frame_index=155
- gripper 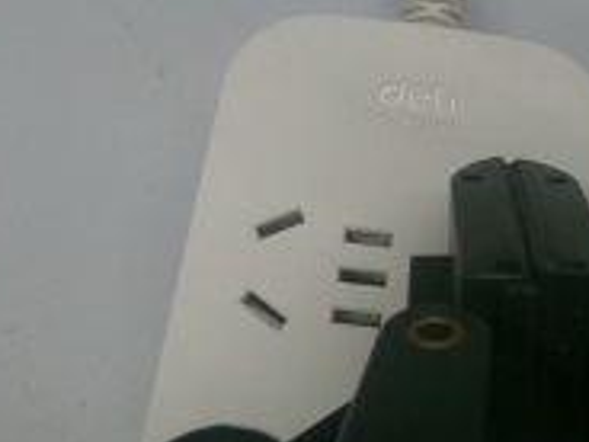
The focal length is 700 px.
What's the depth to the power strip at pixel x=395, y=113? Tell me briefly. Looks like 0.12m.
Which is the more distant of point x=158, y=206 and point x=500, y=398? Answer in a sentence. Point x=158, y=206 is the farther one.
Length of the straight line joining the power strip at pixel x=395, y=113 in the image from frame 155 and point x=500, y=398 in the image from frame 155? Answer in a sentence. My estimate is 0.06m.
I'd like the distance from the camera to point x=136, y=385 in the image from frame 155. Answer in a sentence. It's 0.14m away.
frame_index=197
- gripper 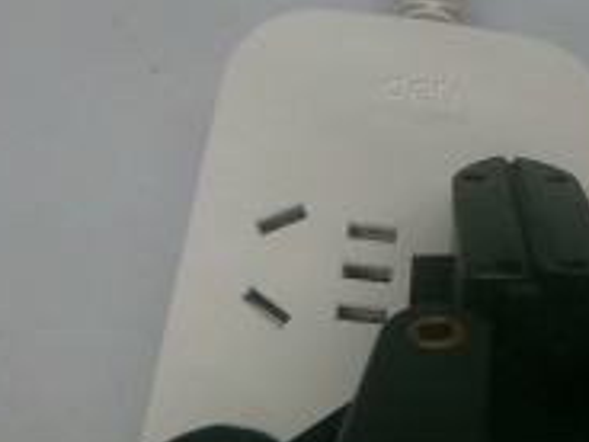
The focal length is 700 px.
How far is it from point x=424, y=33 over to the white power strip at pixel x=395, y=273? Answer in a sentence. I'd say 0.04m.
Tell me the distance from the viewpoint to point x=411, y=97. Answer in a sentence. I'd say 0.12m.
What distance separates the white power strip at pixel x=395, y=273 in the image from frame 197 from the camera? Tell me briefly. Estimated at 0.11m.
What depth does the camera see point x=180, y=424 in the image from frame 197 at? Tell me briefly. Depth: 0.10m.
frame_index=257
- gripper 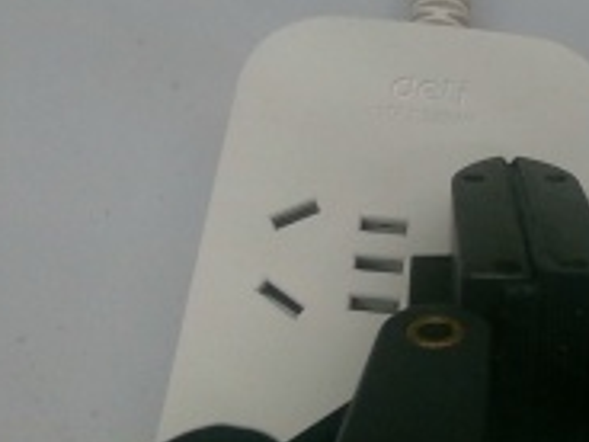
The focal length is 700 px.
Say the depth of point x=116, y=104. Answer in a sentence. It's roughly 0.16m from the lens.
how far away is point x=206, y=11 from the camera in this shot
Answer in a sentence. It's 0.17m away.
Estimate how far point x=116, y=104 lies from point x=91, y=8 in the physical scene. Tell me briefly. Roughly 0.03m in a straight line.
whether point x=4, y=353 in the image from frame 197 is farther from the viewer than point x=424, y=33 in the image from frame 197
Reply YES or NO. YES
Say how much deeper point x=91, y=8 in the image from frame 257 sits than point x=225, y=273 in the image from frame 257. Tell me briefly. 0.06m more distance.
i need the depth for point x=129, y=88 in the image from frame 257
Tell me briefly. 0.16m, roughly.
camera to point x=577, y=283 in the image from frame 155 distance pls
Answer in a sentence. Point x=577, y=283 in the image from frame 155 sits about 0.07m away.
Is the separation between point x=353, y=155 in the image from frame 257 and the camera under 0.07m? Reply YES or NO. NO
